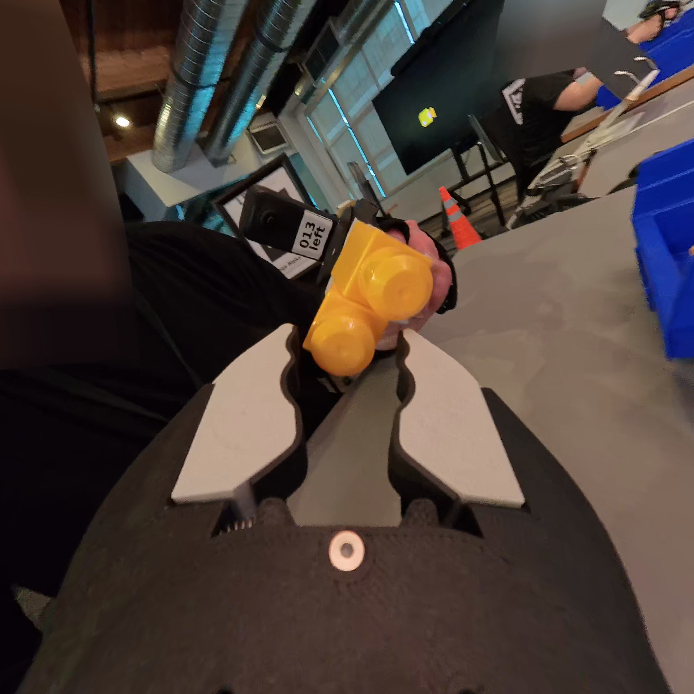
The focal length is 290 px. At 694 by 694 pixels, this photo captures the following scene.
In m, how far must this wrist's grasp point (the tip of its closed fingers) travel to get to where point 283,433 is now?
0.077

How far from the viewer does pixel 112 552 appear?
0.174 ft

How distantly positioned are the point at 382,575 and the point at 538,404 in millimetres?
257

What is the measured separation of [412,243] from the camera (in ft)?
0.743

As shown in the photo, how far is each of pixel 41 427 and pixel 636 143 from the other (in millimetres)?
1441

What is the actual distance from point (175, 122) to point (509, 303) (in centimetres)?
460.3

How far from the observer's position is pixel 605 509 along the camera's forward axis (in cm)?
17.0

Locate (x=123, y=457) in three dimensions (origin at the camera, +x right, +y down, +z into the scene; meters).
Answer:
(-0.222, 0.109, 0.289)

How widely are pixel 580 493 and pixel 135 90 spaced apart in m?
4.800

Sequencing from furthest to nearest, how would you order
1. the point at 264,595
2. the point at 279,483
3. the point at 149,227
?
the point at 149,227 > the point at 279,483 > the point at 264,595

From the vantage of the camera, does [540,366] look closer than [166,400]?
Yes

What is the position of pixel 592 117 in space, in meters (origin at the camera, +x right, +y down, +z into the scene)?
(1.127, -1.055, 1.338)

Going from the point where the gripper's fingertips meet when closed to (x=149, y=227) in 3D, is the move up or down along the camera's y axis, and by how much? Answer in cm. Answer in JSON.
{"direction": "up", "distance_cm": 15.3}

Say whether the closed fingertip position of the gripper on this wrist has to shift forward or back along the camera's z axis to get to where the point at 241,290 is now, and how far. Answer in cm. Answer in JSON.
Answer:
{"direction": "forward", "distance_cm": 28.4}

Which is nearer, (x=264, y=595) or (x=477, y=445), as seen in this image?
(x=264, y=595)

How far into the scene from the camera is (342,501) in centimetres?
28.2

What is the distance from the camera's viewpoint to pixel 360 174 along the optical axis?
1.944m

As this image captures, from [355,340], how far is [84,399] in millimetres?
302

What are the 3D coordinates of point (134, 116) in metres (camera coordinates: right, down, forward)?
(-2.702, -2.927, 3.698)

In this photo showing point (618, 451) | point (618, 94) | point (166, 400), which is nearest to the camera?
point (618, 451)

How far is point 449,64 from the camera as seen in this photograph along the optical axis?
2.951m

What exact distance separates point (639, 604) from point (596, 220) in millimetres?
509

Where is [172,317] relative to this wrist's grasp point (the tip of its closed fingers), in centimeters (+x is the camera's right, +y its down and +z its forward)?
(-20.8, -2.8, 20.1)

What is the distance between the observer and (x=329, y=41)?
384.3 centimetres

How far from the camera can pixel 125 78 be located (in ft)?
9.686

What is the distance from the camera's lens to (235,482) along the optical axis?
0.212ft
